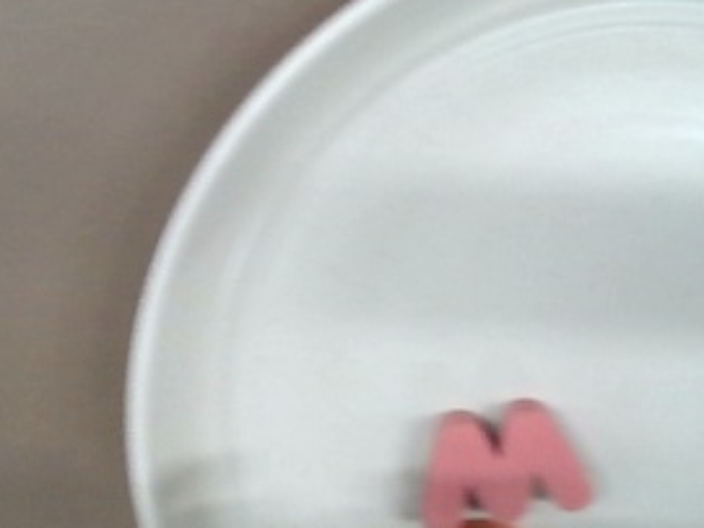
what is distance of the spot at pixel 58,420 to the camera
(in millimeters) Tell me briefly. 217mm or so.
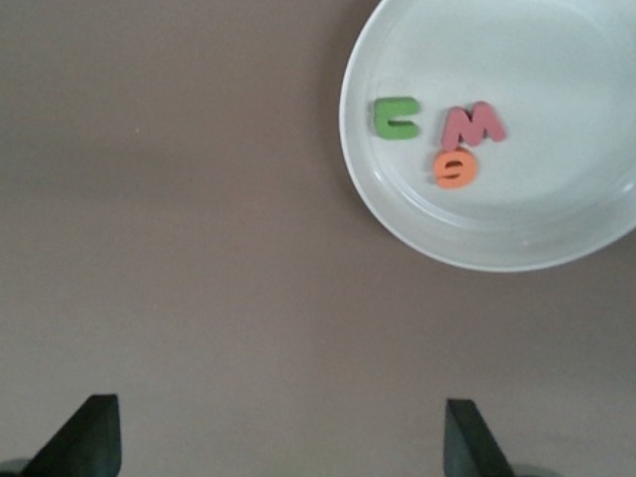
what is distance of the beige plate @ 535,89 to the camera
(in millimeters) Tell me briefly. 303mm or so.
